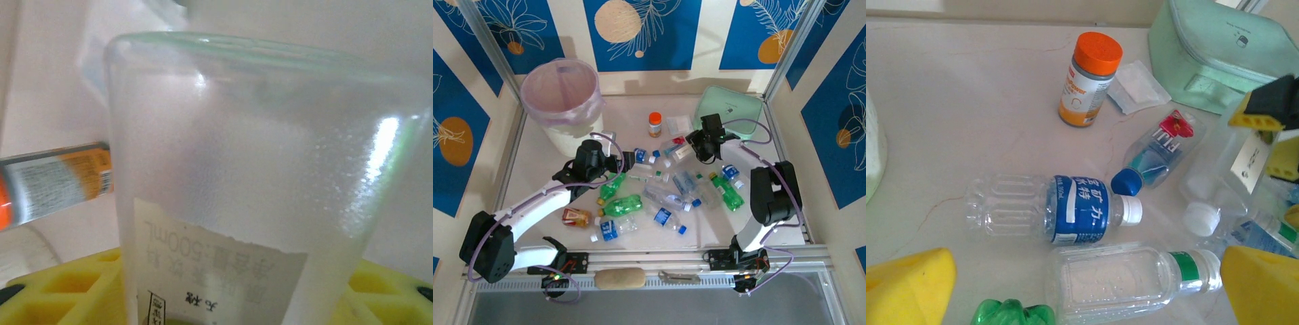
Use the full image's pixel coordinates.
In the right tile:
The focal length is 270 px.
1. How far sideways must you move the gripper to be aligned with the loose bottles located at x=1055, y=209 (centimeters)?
Left by 2.5 cm
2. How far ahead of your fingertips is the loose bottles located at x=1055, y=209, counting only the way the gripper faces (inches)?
4.5 in
